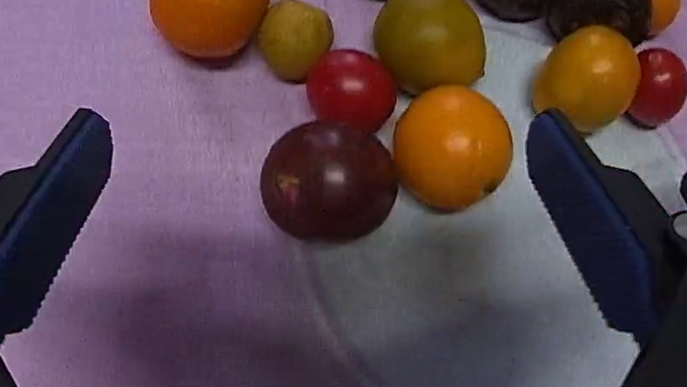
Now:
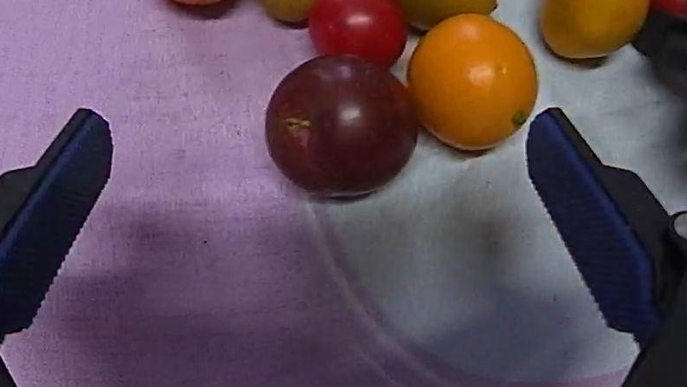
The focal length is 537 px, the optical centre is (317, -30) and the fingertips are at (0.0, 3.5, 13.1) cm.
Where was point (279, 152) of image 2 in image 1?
[271, 204]
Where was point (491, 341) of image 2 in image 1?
[450, 380]
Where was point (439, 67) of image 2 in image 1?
[421, 134]
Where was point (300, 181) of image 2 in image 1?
[289, 230]
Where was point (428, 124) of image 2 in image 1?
[408, 184]
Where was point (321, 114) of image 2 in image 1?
[310, 174]
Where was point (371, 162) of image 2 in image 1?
[352, 218]
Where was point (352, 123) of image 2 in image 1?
[336, 184]
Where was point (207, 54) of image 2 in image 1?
[213, 104]
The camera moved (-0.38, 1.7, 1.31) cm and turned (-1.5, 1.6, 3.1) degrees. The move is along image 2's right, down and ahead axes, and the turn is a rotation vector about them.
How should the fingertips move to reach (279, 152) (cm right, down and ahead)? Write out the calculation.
In image 1: (271, 204)
Lens distortion: too large to triangulate
Depth ≈ 12.6 cm
Right of the camera ≈ -0.9 cm
Down from the camera ≈ 4.5 cm
Offset = (right, down, depth) - fingertips = (-0.9, 4.5, 12.6) - (0.0, 3.5, 13.1) = (-0.9, 1.0, -0.5) cm
Between the fingers? yes
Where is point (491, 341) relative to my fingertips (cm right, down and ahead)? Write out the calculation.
In image 1: (450, 380)
Lens distortion: too large to triangulate
Depth ≈ 11.4 cm
Right of the camera ≈ 4.7 cm
Down from the camera ≈ 10.0 cm
Offset = (right, down, depth) - fingertips = (4.7, 10.0, 11.4) - (0.0, 3.5, 13.1) = (4.7, 6.5, -1.7) cm
Between the fingers? no
